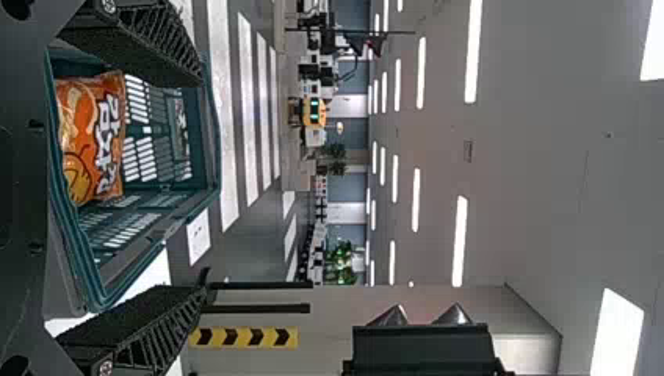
Tell me which of the surface at 298,248 and the surface at 257,176 is more distant from the lens. The surface at 298,248.
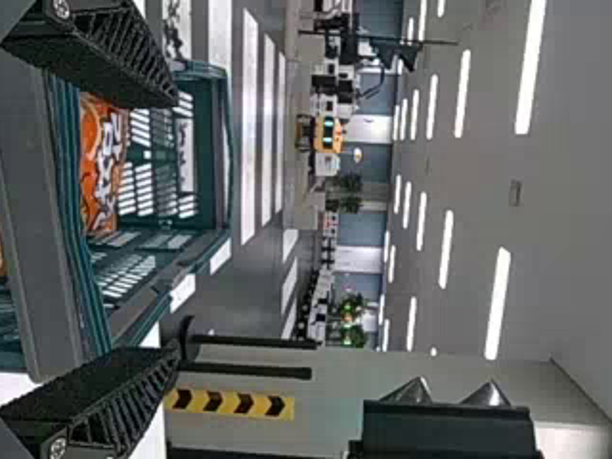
Tell me which of the surface at 131,165 and the surface at 454,316 is more distant from the lens. The surface at 454,316.
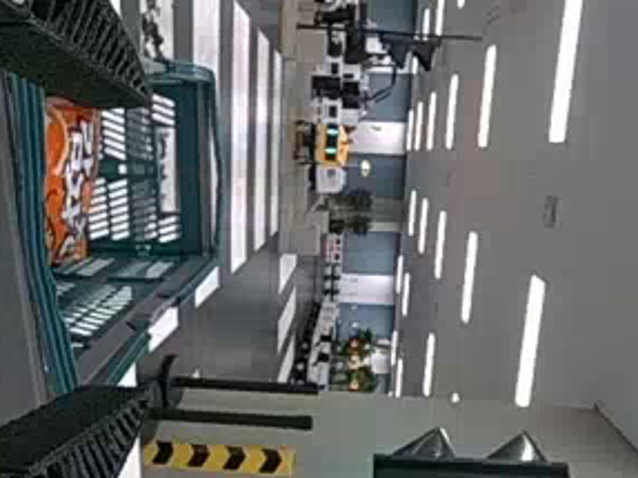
Tell me which of the surface at 496,221 and the surface at 565,299 is more distant from the lens. The surface at 496,221.
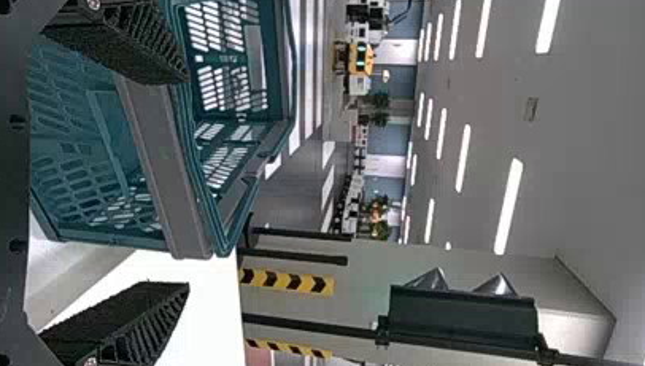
Tell me which of the surface at 397,247 and the surface at 461,27 is more distant from the lens. The surface at 461,27.
